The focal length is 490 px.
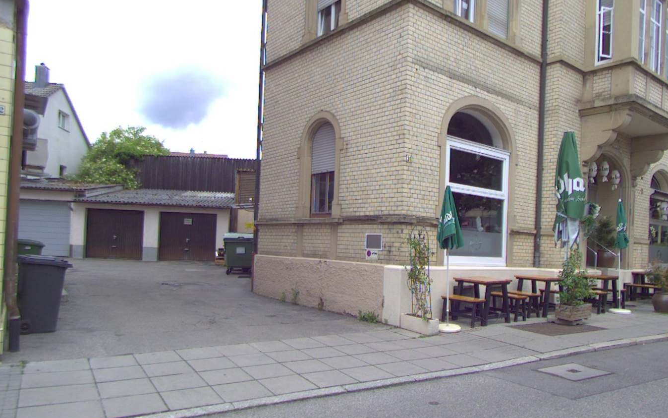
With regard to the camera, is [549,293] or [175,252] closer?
[549,293]

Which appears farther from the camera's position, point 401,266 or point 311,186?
point 311,186

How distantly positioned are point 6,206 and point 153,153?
2410cm

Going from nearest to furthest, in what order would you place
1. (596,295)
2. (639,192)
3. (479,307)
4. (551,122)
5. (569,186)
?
(479,307)
(569,186)
(596,295)
(551,122)
(639,192)

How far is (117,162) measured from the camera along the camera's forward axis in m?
27.2

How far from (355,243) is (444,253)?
1921 mm

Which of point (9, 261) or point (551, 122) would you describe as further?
point (551, 122)

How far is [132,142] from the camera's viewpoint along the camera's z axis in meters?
29.4

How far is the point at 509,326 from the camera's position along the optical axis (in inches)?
320

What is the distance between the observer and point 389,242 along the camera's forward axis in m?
8.72

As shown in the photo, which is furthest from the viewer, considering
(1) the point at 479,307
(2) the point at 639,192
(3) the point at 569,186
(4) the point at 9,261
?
(2) the point at 639,192

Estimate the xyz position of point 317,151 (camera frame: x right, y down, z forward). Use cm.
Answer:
(-36, -120, 1084)

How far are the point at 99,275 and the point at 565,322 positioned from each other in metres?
12.1

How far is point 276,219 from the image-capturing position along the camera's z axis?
37.9ft

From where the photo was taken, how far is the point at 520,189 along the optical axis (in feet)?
36.5

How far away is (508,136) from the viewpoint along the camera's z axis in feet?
35.4

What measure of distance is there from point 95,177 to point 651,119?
2515cm

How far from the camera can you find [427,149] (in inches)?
360

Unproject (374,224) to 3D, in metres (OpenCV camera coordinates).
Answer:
(0.75, 0.28, 9.03)

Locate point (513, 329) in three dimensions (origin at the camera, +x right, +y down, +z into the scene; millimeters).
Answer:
(2900, 1882, 7850)

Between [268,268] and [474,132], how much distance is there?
5.62 metres

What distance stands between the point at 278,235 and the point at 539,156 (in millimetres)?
6296

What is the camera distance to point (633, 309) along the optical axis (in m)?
10.6
